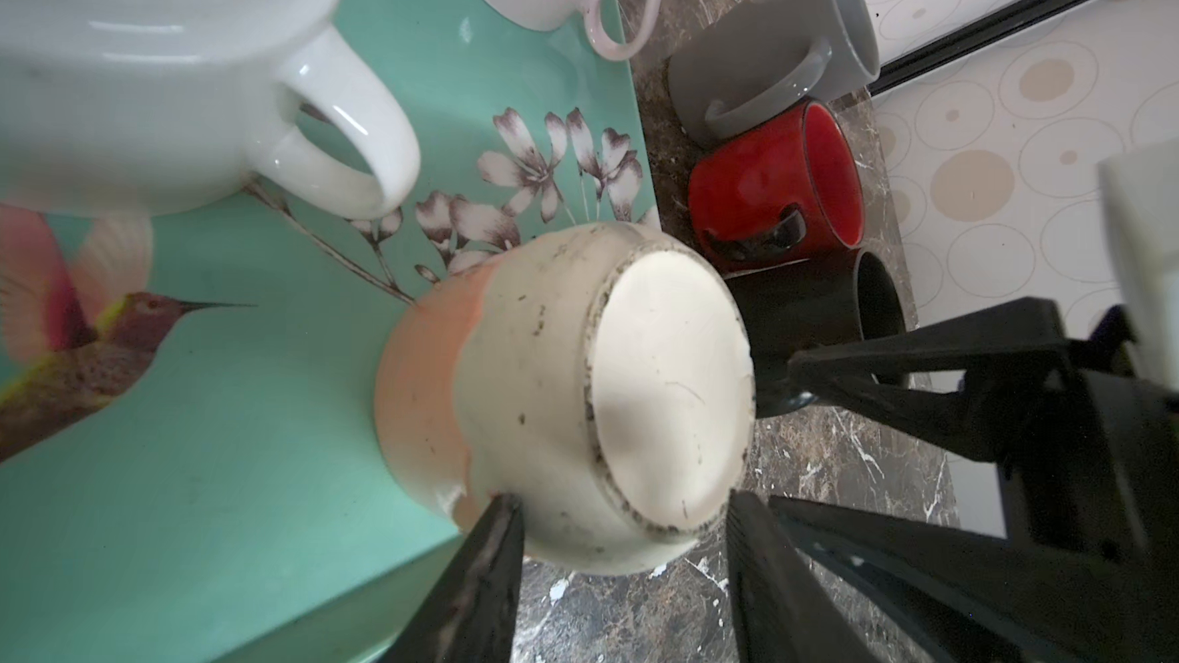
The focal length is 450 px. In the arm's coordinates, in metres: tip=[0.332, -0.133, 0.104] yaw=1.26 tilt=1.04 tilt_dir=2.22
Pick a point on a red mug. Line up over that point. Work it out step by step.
Red mug: pixel (777, 199)
Going straight down, the gripper lands at: (620, 525)
Gap right in the picture ≈ 0.148 m
Gap up in the picture ≈ 0.130 m
Picture right, in the arm's axes = (cos(yaw), sin(yaw)) = (cos(1.26), sin(1.26)) = (0.306, 0.952)
Picture up, in the arm's axes = (-sin(yaw), cos(yaw)) = (-0.952, 0.306)
Move = gap right × picture right + gap up × picture up = 0.148 × (0.306, 0.952) + 0.130 × (-0.952, 0.306) = (-0.078, 0.181) m
New position = tip + move = (0.332, -0.133) + (-0.078, 0.181) = (0.254, 0.048) m
Length of the move = √((-0.078)² + 0.181²) = 0.197 m
Lined up before the move (within 0.02 m)? 0.197 ≥ 0.02, so no
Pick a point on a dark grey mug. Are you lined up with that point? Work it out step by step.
Dark grey mug: pixel (791, 46)
Going straight down, the gripper lands at: (620, 525)
Gap right in the picture ≈ 0.138 m
Gap up in the picture ≈ 0.208 m
Picture right, in the arm's axes = (cos(yaw), sin(yaw)) = (cos(1.26), sin(1.26)) = (0.306, 0.952)
Picture up, in the arm's axes = (-sin(yaw), cos(yaw)) = (-0.952, 0.306)
Move = gap right × picture right + gap up × picture up = 0.138 × (0.306, 0.952) + 0.208 × (-0.952, 0.306) = (-0.156, 0.195) m
New position = tip + move = (0.332, -0.133) + (-0.156, 0.195) = (0.176, 0.062) m
Length of the move = √((-0.156)² + 0.195²) = 0.250 m
Lined up (within 0.02 m)? 0.250 ≥ 0.02, so no
